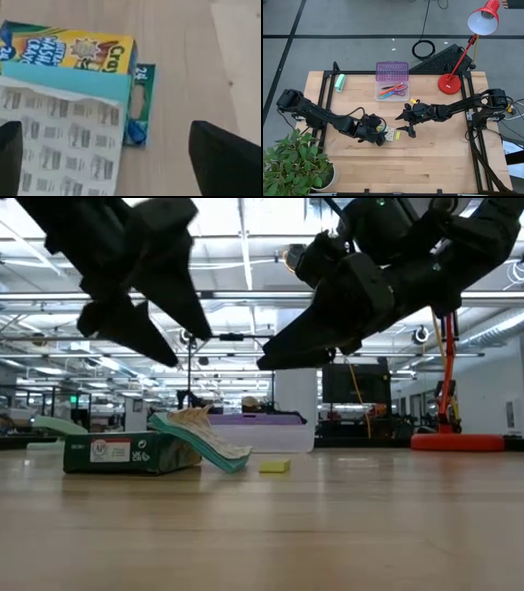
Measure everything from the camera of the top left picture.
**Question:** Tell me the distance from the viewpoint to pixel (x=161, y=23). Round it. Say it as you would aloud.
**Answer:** Thirty centimetres

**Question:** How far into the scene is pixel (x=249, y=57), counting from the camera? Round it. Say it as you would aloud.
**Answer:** Twenty-eight centimetres

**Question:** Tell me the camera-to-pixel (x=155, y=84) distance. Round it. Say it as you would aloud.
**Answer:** Twenty-six centimetres

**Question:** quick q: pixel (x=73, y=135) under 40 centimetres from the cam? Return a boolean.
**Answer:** True

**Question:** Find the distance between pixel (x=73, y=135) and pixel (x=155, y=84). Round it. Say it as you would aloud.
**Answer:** Eight centimetres

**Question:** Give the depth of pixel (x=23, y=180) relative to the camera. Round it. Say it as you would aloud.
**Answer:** Nineteen centimetres

